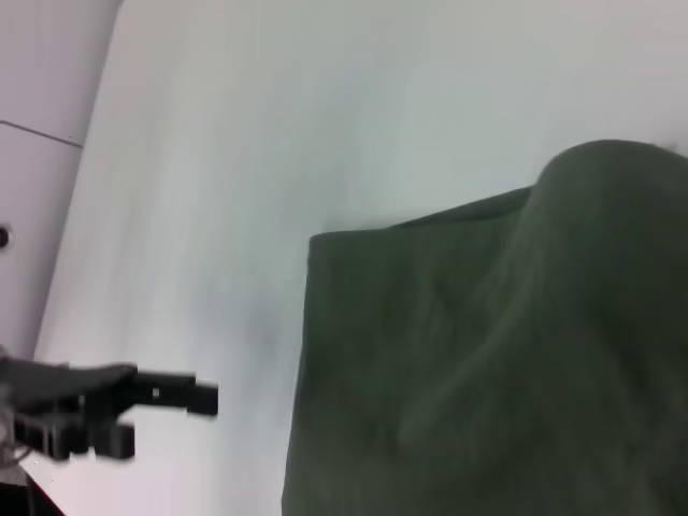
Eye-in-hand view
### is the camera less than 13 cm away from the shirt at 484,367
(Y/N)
N

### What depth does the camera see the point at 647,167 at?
25.8 cm

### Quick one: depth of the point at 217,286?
54.8 cm

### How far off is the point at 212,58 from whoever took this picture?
64.2 cm

